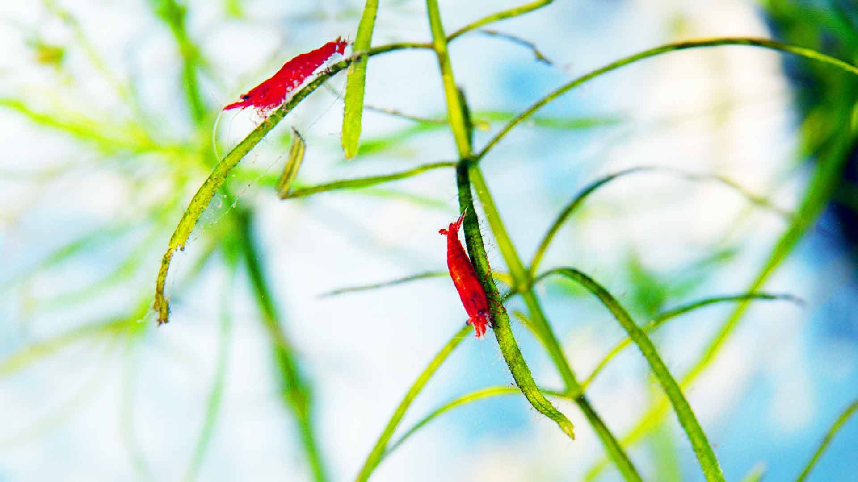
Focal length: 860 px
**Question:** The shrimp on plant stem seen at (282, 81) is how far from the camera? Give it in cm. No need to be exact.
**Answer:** about 11 cm

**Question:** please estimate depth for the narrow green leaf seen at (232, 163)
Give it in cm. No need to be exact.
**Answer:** about 11 cm

